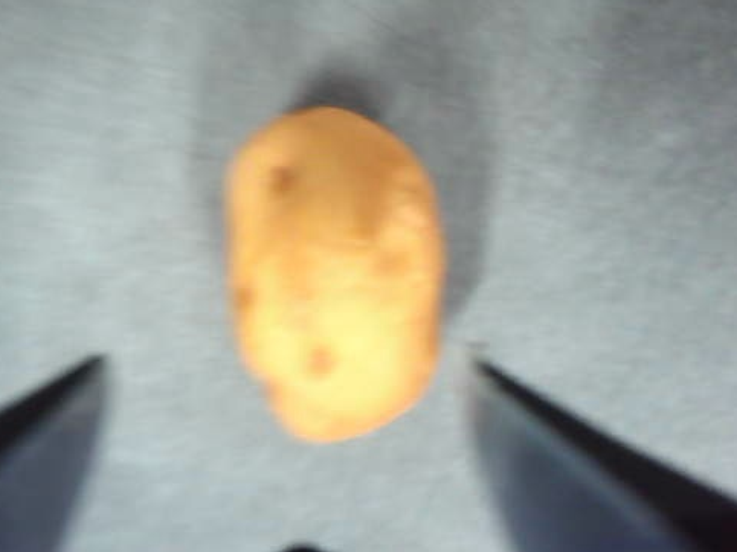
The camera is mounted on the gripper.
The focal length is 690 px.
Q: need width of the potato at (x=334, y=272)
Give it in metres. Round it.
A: My estimate is 0.06 m.
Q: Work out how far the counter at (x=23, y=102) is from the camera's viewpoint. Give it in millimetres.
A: I'd estimate 239 mm.
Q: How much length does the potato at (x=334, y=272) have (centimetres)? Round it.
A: Looks like 9 cm.
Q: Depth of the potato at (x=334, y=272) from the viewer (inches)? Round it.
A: 7 in or so.
